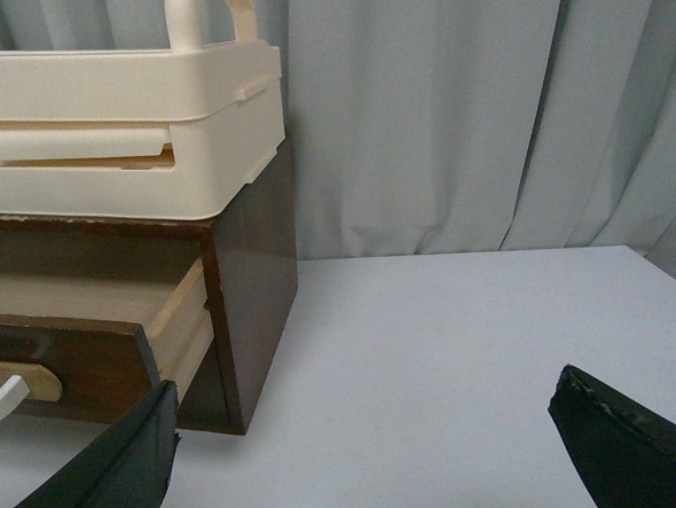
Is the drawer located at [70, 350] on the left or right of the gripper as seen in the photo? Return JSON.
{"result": "left"}

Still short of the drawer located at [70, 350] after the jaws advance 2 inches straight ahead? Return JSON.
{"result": true}

